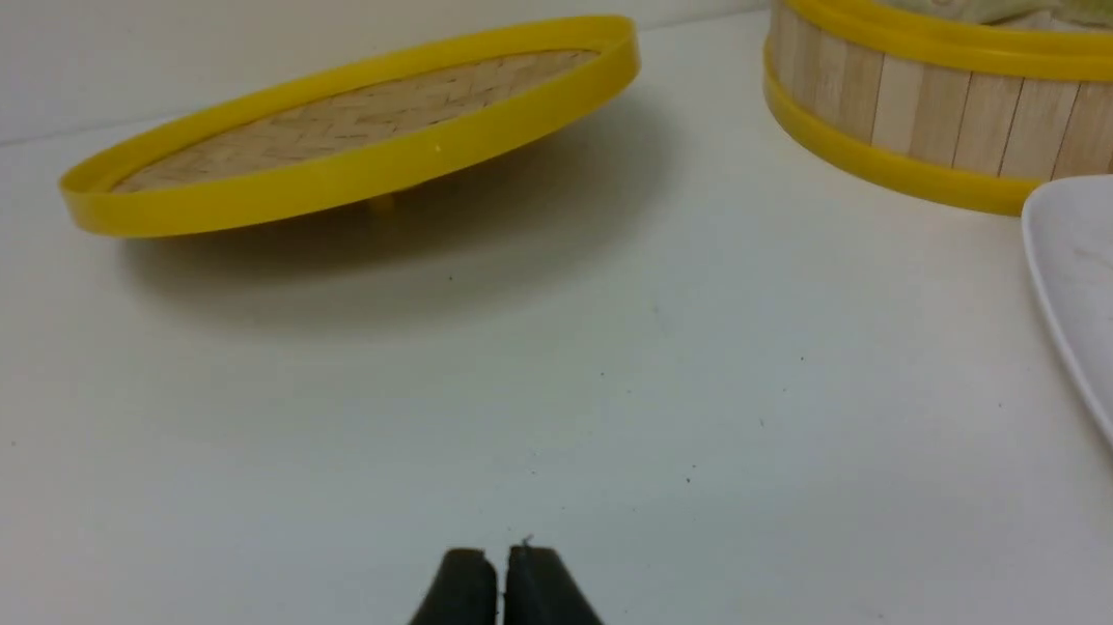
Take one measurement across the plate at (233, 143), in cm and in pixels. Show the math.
Physical size ≈ 22.3 cm
Edges: (71, 214), (636, 52)
Apparent size = √((636 − 71)² + (214 − 52)²) = 588 px
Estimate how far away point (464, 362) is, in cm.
35.3
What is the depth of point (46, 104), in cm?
53.0
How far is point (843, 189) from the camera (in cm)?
40.6
